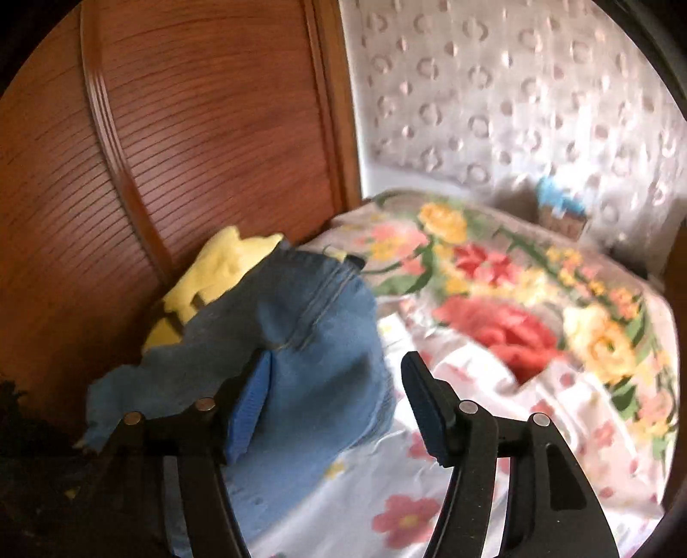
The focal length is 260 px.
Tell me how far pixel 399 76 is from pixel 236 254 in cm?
161.1

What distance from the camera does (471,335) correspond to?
1.792ft

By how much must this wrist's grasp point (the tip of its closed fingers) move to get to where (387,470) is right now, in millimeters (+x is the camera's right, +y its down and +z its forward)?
(43, 122, 50)

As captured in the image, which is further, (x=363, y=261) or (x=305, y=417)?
(x=363, y=261)

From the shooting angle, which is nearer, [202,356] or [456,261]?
[202,356]

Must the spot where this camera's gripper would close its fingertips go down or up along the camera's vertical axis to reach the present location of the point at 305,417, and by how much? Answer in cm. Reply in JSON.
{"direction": "down", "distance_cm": 2.3}

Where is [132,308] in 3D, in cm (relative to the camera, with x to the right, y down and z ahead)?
(-53.4, 6.5, 53.5)

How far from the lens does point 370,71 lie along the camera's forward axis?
1328mm

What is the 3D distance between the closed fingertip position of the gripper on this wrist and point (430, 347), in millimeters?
389

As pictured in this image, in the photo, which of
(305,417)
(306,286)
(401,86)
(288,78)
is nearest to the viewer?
(305,417)

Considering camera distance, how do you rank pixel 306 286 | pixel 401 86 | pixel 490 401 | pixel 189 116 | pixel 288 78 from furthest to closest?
pixel 401 86
pixel 288 78
pixel 189 116
pixel 490 401
pixel 306 286

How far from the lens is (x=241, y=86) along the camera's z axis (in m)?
0.518

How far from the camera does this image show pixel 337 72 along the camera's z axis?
1.342m

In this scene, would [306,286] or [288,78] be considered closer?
[306,286]

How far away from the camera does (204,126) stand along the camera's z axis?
19.64 inches

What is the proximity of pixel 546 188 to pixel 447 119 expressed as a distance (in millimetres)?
735

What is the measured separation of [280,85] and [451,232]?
2.459 ft

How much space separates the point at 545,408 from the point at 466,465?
0.474 metres

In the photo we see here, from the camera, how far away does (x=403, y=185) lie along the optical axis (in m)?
1.819

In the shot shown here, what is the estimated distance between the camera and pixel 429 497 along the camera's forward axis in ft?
0.506

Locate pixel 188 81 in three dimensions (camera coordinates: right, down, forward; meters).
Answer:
(-0.347, -0.473, 0.405)

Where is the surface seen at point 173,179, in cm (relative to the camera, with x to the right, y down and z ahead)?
(-38.1, -24.5, 49.7)

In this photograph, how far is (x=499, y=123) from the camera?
3.595ft

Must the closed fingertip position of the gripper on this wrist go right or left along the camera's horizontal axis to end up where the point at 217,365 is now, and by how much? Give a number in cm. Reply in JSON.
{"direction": "left", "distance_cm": 6.4}

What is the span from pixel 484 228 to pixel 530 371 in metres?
0.596

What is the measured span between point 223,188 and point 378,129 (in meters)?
1.447

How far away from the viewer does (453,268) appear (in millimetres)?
741
